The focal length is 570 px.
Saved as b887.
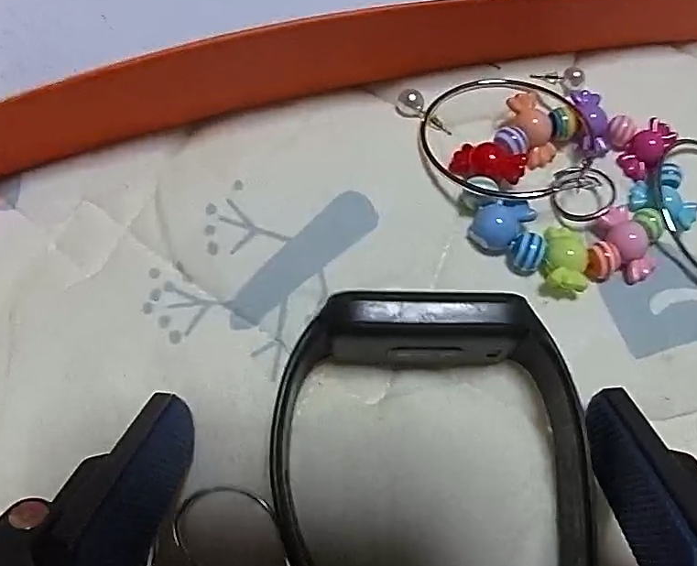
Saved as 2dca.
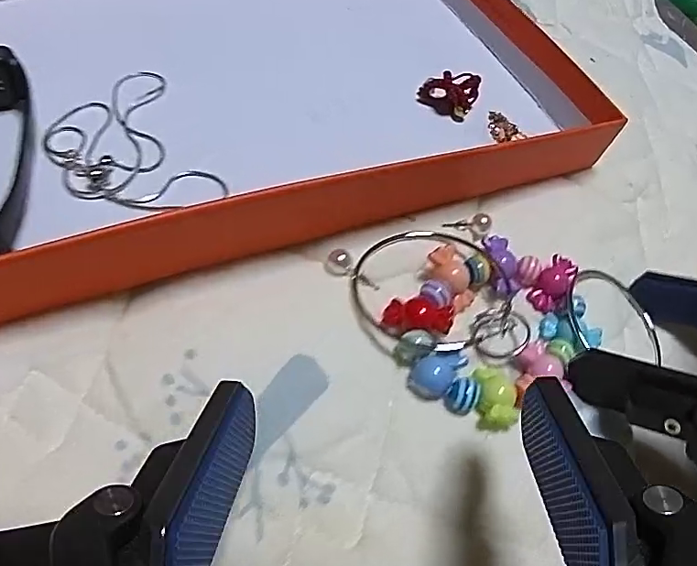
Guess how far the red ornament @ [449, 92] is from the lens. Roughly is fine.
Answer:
~25 centimeters
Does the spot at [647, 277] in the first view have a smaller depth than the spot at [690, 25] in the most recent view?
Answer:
yep
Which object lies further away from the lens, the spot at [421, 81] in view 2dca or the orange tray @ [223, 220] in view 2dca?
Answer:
the spot at [421, 81] in view 2dca
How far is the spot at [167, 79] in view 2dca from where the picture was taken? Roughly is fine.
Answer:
~23 centimeters
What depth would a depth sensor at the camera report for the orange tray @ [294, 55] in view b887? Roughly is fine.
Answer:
~16 centimeters
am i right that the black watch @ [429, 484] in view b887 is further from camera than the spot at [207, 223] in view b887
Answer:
nope
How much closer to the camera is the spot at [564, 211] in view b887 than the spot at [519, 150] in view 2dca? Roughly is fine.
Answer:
5 centimeters
